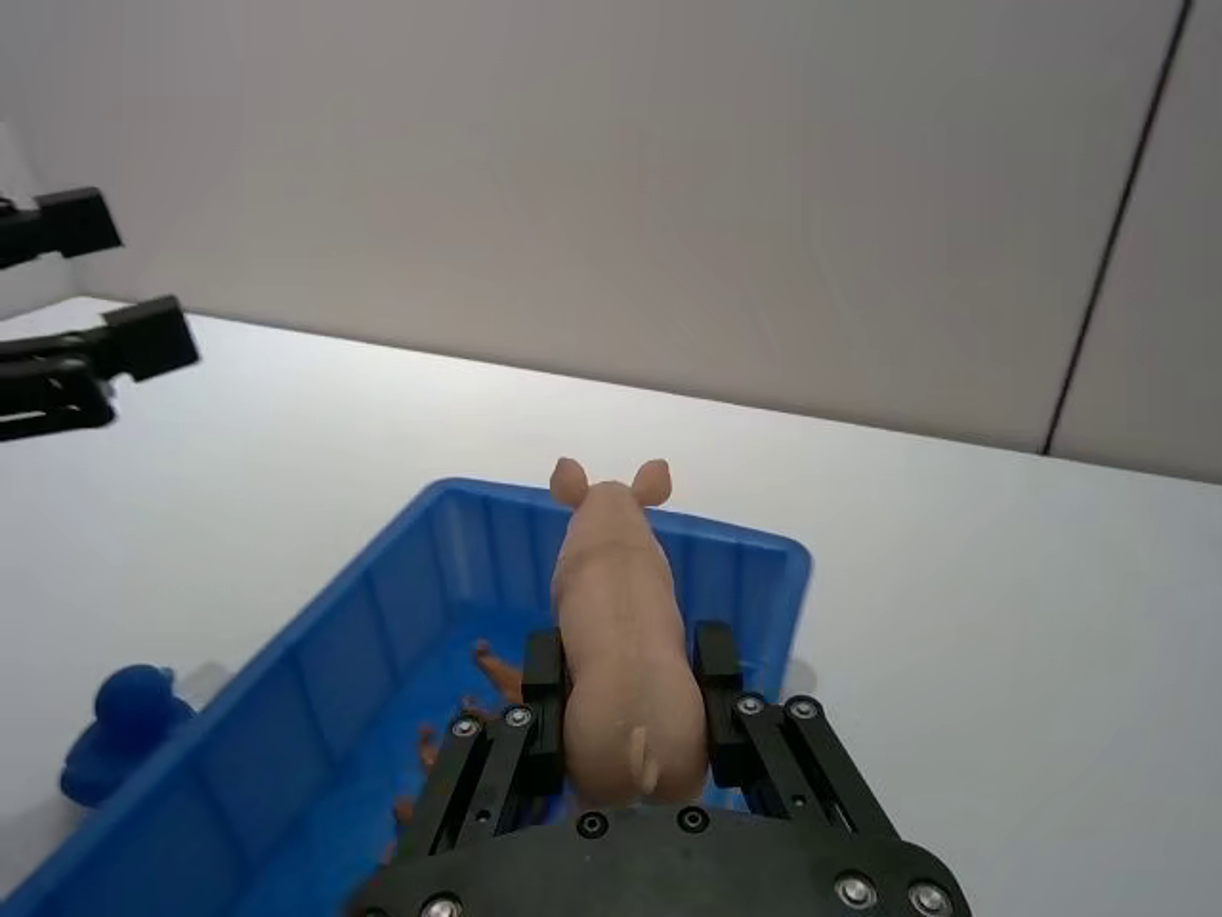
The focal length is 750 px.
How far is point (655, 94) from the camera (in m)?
0.494
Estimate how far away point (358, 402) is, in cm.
58.9
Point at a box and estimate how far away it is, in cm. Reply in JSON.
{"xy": [459, 516], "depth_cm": 36.1}
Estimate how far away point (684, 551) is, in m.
0.325
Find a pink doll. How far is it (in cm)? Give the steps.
Location: (621, 610)
Edges: (563, 636), (683, 625)
Size in the image = sqrt((683 - 563)**2 + (636 - 625)**2) = 121 px
Actual size ~ 2.5 cm
Distance from the camera = focal length * actual size / size in the image = 750 * 2.5 / 121 = 15.5 cm
